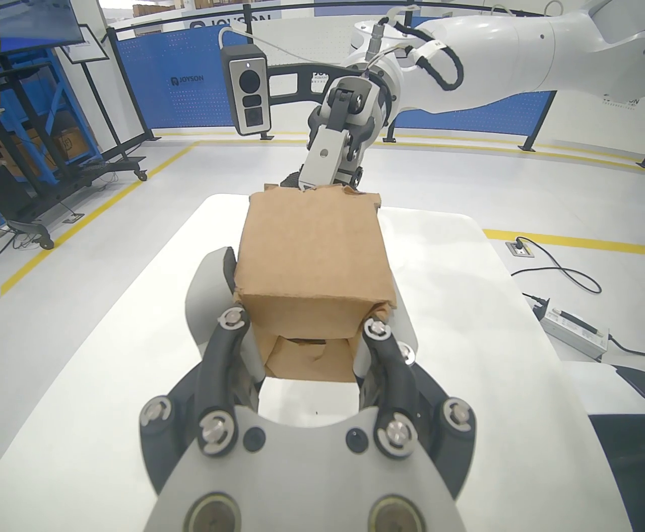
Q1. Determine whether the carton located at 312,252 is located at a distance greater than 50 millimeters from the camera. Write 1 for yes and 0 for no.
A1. 1

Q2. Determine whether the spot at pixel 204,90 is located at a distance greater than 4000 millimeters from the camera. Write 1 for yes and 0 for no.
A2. 0

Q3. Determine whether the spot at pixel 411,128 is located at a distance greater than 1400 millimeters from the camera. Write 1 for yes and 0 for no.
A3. 1

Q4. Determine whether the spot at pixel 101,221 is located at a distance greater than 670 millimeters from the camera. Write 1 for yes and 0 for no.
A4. 1

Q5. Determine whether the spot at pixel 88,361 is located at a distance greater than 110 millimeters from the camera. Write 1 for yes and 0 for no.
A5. 1

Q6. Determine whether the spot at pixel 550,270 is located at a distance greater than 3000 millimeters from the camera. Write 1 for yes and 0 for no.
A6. 0

